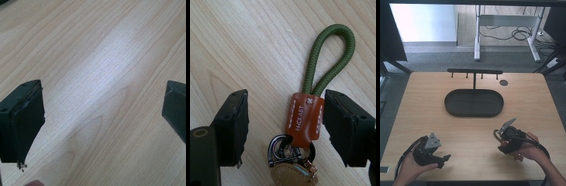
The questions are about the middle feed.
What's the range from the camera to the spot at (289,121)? 0.127 metres.
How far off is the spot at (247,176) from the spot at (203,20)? 0.133 metres.
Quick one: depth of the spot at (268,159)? 0.130 metres.
